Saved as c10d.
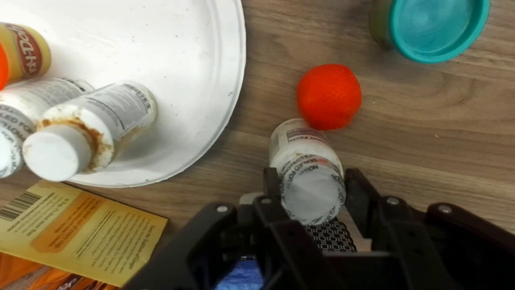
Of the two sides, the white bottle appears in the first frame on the left.
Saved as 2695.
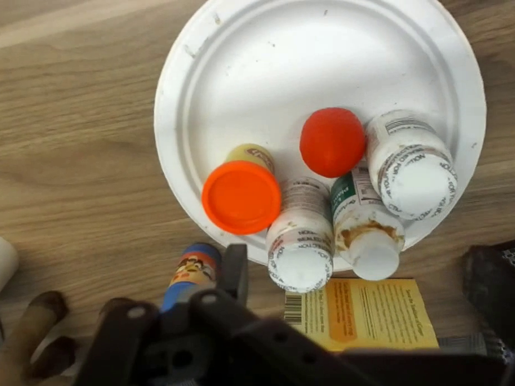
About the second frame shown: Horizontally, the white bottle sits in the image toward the right.
